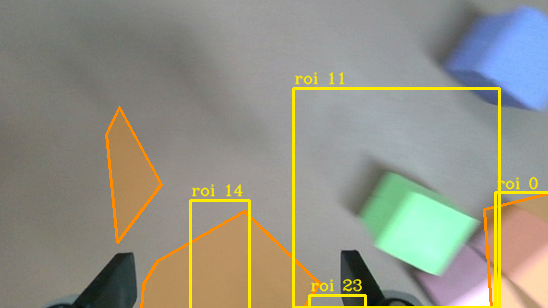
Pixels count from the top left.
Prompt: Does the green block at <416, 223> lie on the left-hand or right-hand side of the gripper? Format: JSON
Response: {"estimate": "right"}

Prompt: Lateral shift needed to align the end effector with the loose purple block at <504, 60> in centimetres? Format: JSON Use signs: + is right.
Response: {"right_cm": 20.4}

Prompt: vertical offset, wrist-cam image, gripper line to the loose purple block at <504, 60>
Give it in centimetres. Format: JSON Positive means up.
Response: {"up_cm": 10.1}

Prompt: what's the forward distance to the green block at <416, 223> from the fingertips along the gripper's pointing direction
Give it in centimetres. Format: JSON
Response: {"estimate_cm": 12.9}

